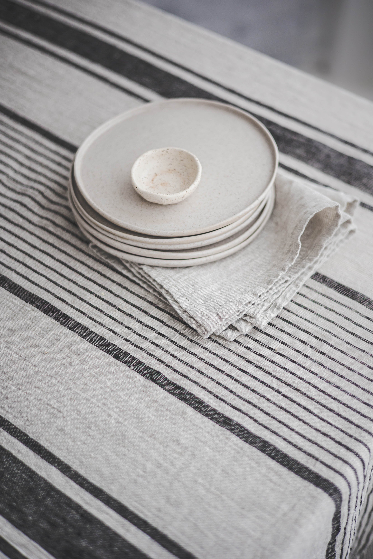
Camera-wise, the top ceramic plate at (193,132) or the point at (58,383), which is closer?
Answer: the point at (58,383)
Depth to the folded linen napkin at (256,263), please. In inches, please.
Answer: approximately 22.7 in
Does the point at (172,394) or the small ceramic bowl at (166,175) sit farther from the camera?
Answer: the small ceramic bowl at (166,175)
